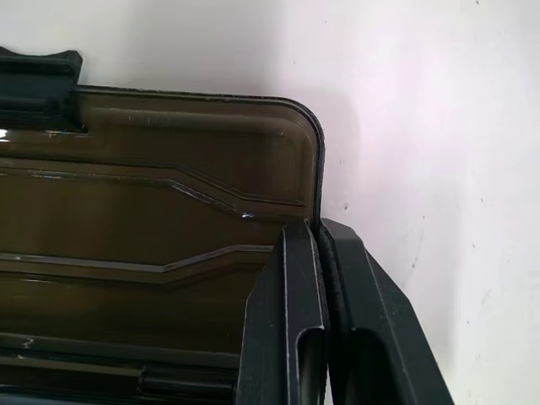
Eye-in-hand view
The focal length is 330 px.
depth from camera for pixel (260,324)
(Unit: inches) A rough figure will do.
2 in
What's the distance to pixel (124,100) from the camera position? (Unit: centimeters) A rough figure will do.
10 cm
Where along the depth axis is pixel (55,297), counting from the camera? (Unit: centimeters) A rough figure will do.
10 cm
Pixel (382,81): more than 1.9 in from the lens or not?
yes
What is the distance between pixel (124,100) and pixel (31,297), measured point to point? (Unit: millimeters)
67 mm
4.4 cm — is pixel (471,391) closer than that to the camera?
no
